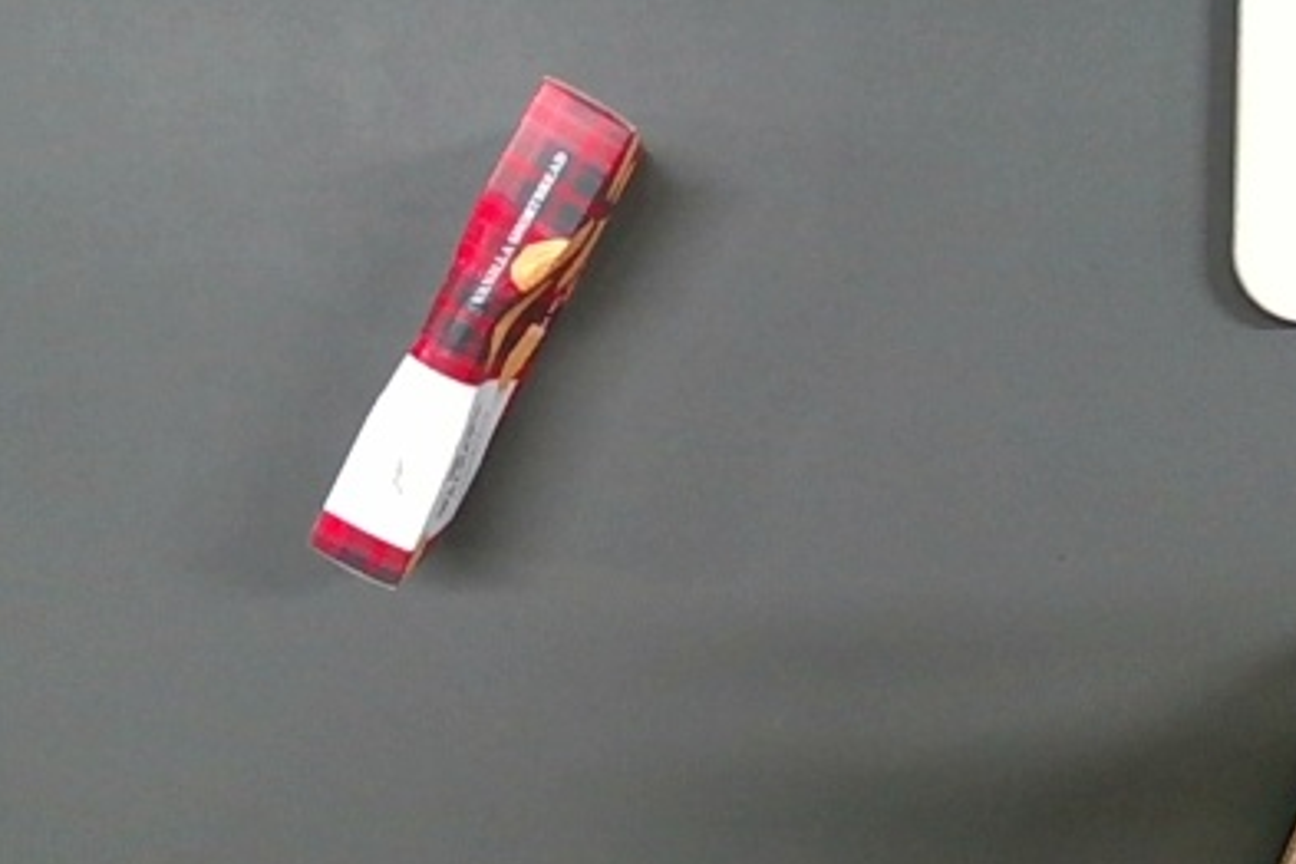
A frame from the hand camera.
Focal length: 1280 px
Operator: Check the length of the box. (in cm) Digits only.
Robot: 22
